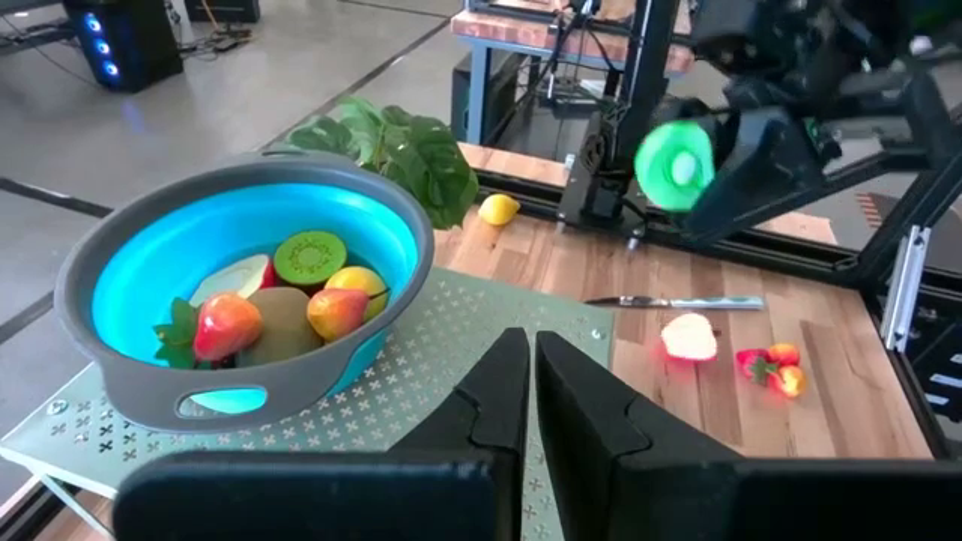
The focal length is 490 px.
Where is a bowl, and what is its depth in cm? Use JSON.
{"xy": [218, 217], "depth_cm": 34.0}
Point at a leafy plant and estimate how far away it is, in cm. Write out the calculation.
Pixel: (399, 143)
Edges: (340, 119), (475, 195)
Size in the image = sqrt((475 - 340)^2 + (195 - 119)^2) = 155 px
Physical size ≈ 14.5 cm
Depth = focal length * physical size / size in the image = 490 * 14.5 / 155 = 45.8 cm
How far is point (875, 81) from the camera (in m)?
0.234
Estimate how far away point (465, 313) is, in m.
0.363
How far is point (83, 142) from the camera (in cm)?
248.1
